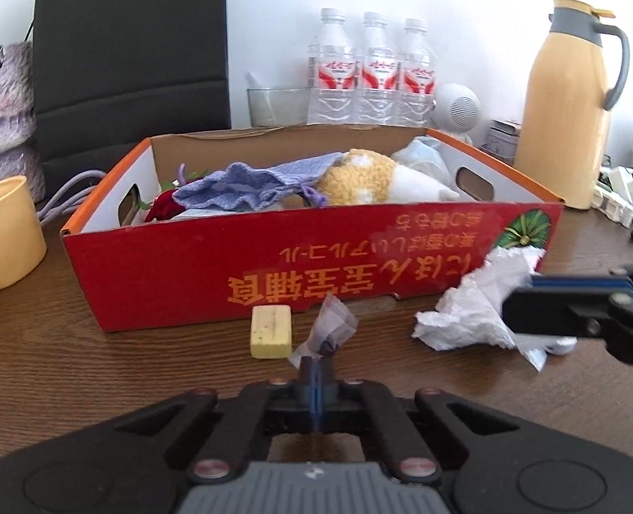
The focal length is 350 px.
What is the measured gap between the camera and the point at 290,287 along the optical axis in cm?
20.0

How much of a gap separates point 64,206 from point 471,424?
1.350 feet

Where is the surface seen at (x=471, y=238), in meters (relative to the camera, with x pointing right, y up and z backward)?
(0.098, 0.013, -0.208)

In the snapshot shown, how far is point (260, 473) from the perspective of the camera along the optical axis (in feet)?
0.18

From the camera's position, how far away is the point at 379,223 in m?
0.19

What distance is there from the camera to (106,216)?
20.9cm

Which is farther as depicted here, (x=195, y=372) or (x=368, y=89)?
(x=368, y=89)

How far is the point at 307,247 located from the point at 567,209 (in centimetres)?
42.7

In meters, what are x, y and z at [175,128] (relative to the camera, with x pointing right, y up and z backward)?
(-0.164, 0.152, -0.370)

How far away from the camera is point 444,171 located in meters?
0.33

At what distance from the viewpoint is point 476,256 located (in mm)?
219

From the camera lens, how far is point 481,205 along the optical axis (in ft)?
0.64

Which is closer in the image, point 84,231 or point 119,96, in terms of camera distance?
point 84,231

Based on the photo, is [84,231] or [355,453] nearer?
[355,453]

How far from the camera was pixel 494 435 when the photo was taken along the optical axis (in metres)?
0.06

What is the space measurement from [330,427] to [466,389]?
101 millimetres

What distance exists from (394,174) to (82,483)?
0.30 meters

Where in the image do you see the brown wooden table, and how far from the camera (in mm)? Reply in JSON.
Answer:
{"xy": [59, 365], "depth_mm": 163}
